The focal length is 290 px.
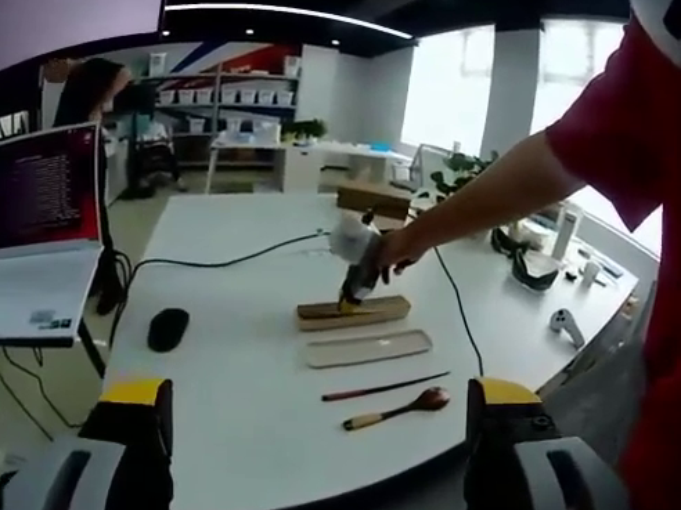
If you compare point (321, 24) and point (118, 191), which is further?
point (321, 24)

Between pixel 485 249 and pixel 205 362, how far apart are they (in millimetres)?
1009

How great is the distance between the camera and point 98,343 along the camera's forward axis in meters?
1.261

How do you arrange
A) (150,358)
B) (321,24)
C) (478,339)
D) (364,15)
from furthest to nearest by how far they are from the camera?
(321,24) → (364,15) → (478,339) → (150,358)

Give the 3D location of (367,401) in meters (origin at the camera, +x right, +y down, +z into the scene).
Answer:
(0.042, 0.220, 0.399)

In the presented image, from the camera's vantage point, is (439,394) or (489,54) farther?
(489,54)

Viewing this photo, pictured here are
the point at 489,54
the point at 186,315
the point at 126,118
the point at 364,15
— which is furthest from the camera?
the point at 364,15

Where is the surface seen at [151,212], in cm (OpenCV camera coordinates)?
(-227.7, -50.9, 297.9)

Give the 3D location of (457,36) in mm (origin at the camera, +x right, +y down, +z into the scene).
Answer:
(1683, -3051, 3017)

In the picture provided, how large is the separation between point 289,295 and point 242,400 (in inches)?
11.11

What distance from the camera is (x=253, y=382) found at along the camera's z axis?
400 millimetres

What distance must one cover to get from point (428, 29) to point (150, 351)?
16.385ft

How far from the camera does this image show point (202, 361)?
0.414 metres

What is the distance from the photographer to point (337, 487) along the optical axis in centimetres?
26.9

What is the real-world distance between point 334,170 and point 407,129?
4.787 ft

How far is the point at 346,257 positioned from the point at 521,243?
904mm

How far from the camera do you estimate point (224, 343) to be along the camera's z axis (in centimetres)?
46.0

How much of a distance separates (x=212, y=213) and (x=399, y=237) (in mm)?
765

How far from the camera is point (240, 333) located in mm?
489

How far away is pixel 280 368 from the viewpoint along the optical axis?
0.434 m

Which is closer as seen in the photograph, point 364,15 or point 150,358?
point 150,358

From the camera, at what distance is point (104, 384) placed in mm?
308

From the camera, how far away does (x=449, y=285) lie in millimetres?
747
